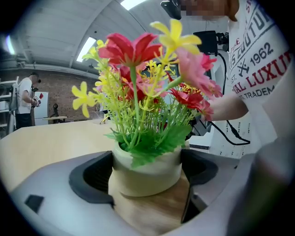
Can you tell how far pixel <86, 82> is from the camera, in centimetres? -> About 259.0 cm.
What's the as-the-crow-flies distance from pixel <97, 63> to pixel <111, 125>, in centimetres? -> About 354.0 cm.
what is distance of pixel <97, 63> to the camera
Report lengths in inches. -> About 87.2 in.
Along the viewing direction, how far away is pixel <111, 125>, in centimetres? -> About 56.8 cm.
